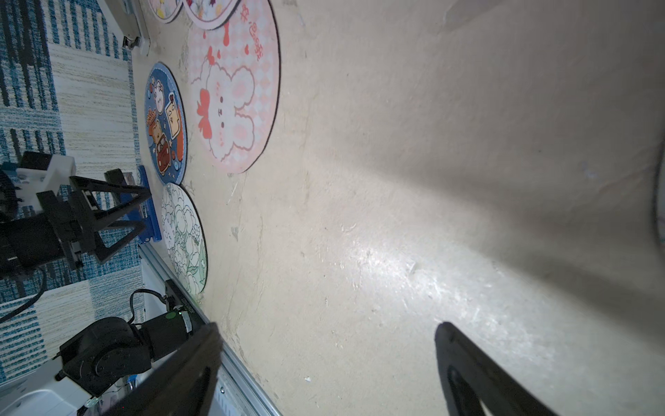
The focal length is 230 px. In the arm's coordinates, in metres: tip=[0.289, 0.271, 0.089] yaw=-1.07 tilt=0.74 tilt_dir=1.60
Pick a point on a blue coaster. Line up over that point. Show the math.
Blue coaster: pixel (165, 114)
Going straight down, the gripper lands at: (402, 274)
Offset right in the image ≈ -0.390 m
Offset up in the image ≈ 0.139 m
Image right, in the arm's axes = (cos(yaw), sin(yaw)) = (cos(-1.07), sin(-1.07)) = (0.480, -0.877)
Image up, in the arm's axes = (-sin(yaw), cos(yaw)) = (0.877, 0.480)
Move = offset right × image right + offset up × image up = -0.390 × (0.480, -0.877) + 0.139 × (0.877, 0.480) = (-0.065, 0.409) m
New position = tip + move = (0.289, 0.271) + (-0.065, 0.409) = (0.224, 0.680) m
Length of the move = √((-0.065)² + 0.409²) = 0.414 m
Already lined up (within 0.02 m)? 0.414 ≥ 0.02, so no
